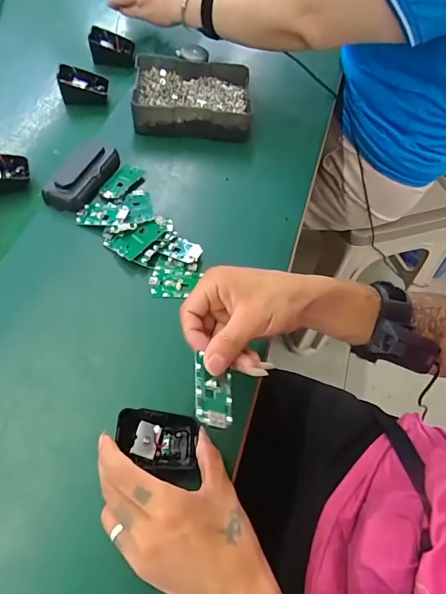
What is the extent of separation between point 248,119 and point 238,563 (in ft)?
1.63

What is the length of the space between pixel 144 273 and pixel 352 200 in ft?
1.65

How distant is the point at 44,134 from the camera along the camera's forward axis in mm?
539

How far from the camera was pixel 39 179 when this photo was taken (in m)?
0.49

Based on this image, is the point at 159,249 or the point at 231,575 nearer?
the point at 231,575

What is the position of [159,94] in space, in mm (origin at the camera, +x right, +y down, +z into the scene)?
(-91, -292, 574)

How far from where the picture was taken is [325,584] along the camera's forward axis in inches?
16.26

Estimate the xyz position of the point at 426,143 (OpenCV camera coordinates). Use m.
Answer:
(0.337, -0.255, 0.659)

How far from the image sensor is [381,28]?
0.54m

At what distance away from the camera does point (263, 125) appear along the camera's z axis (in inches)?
23.29

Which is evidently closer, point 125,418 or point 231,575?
point 231,575

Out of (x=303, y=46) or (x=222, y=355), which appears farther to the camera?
(x=303, y=46)

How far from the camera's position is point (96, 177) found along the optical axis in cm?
48.1

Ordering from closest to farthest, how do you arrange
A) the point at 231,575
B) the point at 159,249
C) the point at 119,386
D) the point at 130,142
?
the point at 231,575 → the point at 119,386 → the point at 159,249 → the point at 130,142

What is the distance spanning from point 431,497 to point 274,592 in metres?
0.20

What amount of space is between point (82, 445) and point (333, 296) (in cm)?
25.8

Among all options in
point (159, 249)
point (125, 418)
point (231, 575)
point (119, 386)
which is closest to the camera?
point (231, 575)

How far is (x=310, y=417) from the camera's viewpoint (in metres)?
0.55

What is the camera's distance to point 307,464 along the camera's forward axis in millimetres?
514

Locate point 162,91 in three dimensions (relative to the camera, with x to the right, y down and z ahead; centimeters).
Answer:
(-8.8, -29.9, 57.9)

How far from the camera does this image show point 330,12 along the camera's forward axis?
0.52m

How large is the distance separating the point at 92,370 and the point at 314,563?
12.50 inches

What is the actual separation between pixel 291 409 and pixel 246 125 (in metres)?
0.40
